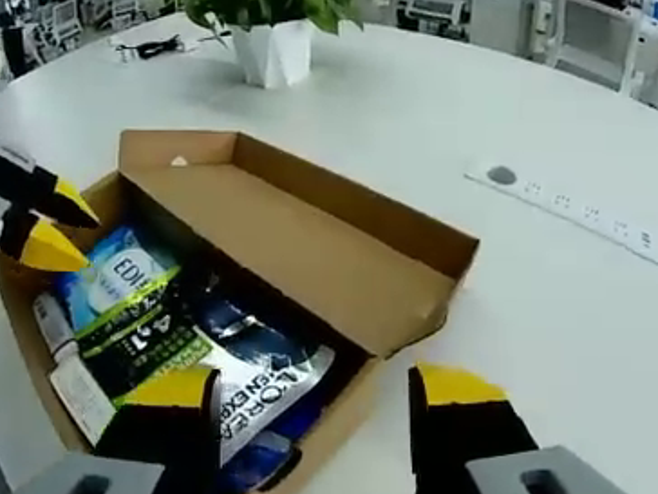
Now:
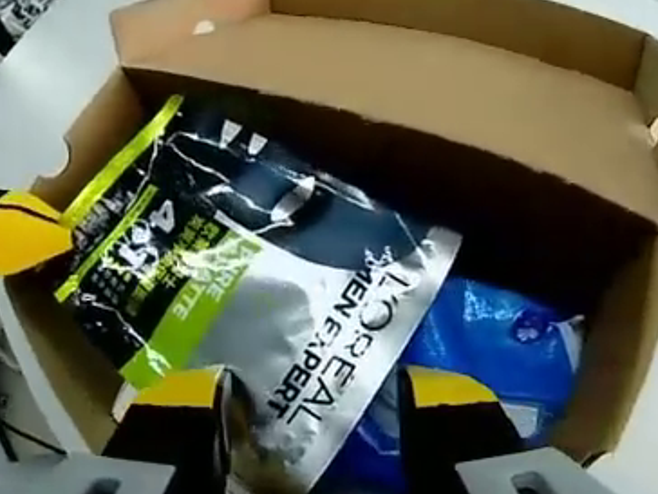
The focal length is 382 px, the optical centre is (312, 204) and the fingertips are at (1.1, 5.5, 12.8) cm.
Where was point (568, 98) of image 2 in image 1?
[390, 279]
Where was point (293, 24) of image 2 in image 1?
[243, 181]
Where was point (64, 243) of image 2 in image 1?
[77, 266]
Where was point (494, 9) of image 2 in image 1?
[385, 214]
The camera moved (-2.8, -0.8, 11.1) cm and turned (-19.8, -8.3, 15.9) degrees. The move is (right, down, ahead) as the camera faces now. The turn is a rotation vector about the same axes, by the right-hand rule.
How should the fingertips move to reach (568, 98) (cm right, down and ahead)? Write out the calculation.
Same point in image 1: (390, 279)
Lens distortion: too large to triangulate
Depth ≈ 14.6 cm
Right of the camera ≈ 12.1 cm
Down from the camera ≈ -5.0 cm
From the fingertips = (right, down, depth) - fingertips = (12.1, -5.0, 14.6) - (1.1, 5.5, 12.8) = (11.0, -10.5, 1.8) cm
Would the fingertips close on that exact spot? no
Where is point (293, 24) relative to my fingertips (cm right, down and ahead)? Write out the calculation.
Same point in image 1: (243, 181)
Lens distortion: too large to triangulate
Depth ≈ 26.3 cm
Right of the camera ≈ -1.4 cm
Down from the camera ≈ -13.4 cm
From the fingertips = (right, down, depth) - fingertips = (-1.4, -13.4, 26.3) - (1.1, 5.5, 12.8) = (-2.5, -18.9, 13.5) cm
Would the fingertips close on that exact spot? no
